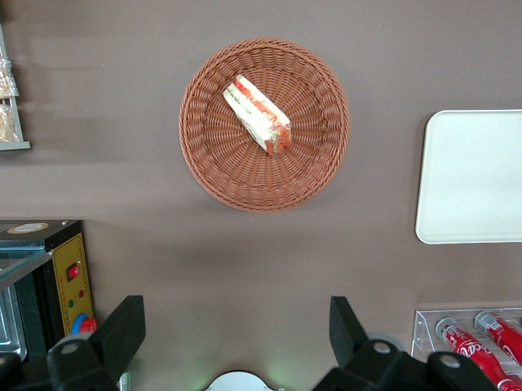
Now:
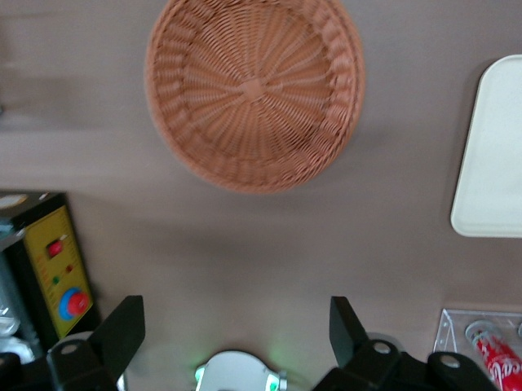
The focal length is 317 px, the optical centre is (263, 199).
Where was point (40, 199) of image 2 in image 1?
[63, 224]
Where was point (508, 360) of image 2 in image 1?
[471, 343]
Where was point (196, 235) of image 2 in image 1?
[205, 256]
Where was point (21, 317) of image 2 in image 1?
[35, 341]
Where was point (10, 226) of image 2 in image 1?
[42, 247]
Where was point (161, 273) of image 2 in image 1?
[168, 295]
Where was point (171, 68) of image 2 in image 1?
[198, 112]
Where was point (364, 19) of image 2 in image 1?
[344, 82]
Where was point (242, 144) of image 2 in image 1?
[252, 174]
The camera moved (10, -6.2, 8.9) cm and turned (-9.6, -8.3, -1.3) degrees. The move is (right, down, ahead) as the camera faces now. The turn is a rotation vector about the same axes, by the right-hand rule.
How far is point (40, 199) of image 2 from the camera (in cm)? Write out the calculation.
Same point in image 1: (63, 224)
Lens distortion: small
Corrected for the turn = (63, 224) rotated by (9.6, 8.3, 1.3) degrees = (122, 167)
Parallax in x = 122 − 40 = 82 px
Pixels from centre = 122 − 263 = -141 px
Depth = (focal length × move right − pixels from centre × move ahead) ÷ parallax = (317 × 10 − (-141) × 8.9) ÷ 82 = (3170 − (-1254.9)) ÷ 82 = 4424.9 ÷ 82 = 54.0 cm
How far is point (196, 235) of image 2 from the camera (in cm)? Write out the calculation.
Same point in image 1: (205, 256)
Lens distortion: small
Corrected for the turn = (205, 256) rotated by (9.6, 8.3, 1.3) degrees = (252, 201)
Parallax in x = 252 − 196 = 56 px
Pixels from centre = 252 − 263 = -11 px
Depth = (focal length × move right − pixels from centre × move ahead) ÷ parallax = (317 × 10 − (-11) × 8.9) ÷ 56 = (3170 − (-97.9)) ÷ 56 = 3267.9 ÷ 56 = 58.4 cm
